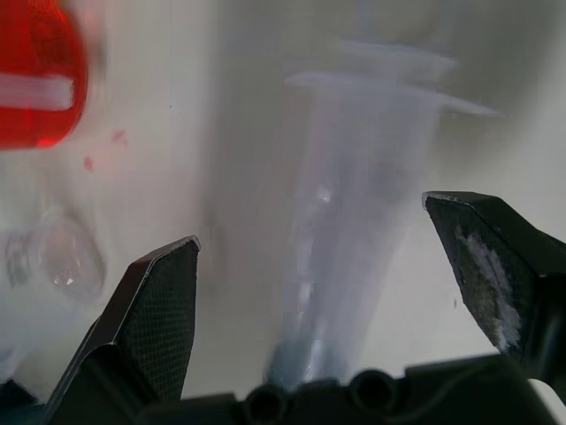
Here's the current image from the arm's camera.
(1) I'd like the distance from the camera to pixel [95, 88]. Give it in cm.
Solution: Its depth is about 18.0 cm.
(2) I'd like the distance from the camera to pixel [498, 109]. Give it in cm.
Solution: Its depth is about 10.2 cm.
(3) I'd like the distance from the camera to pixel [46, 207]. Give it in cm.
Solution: Its depth is about 21.9 cm.
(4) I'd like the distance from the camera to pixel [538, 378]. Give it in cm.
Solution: Its depth is about 6.1 cm.
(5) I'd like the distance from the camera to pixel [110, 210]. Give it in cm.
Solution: Its depth is about 19.6 cm.
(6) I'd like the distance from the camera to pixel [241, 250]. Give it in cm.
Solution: Its depth is about 15.5 cm.
